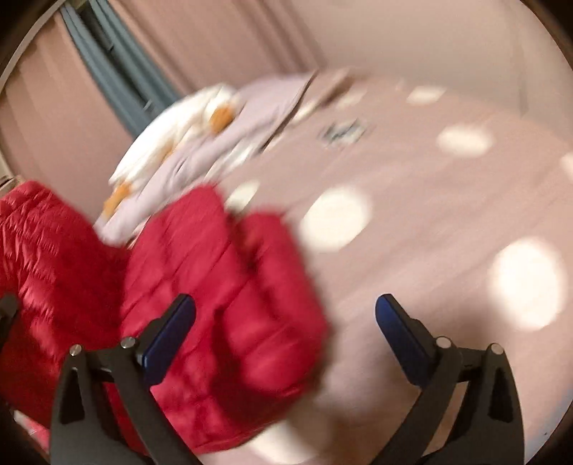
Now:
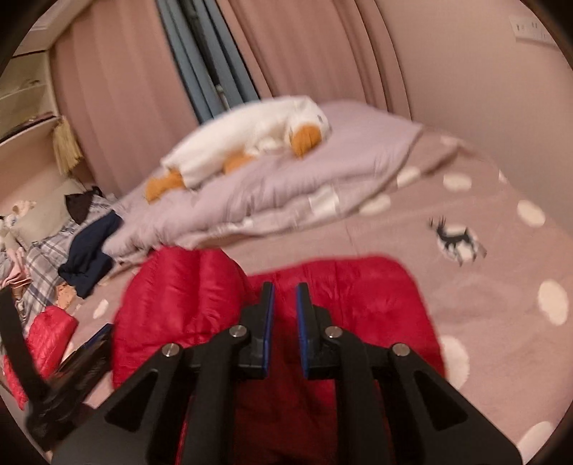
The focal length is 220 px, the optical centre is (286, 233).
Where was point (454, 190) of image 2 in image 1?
[348, 103]
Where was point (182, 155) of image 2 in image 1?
[125, 168]
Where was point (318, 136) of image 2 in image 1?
[231, 112]
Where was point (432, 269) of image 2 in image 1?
[321, 158]
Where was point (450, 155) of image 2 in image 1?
[344, 82]
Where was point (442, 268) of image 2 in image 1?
[330, 154]
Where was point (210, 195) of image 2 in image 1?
[150, 185]
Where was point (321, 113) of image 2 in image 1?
[231, 93]
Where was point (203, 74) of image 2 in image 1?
[129, 97]
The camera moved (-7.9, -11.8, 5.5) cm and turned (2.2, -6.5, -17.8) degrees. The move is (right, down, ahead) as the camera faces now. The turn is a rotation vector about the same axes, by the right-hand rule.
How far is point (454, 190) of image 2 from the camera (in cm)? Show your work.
Match in image 1: (348, 103)
Lens distortion: too large to triangulate
Depth by eye ≈ 33.4 cm
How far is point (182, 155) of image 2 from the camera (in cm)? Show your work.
Match in image 1: (125, 168)
Lens distortion: too large to triangulate
Depth by eye ≈ 63.6 cm
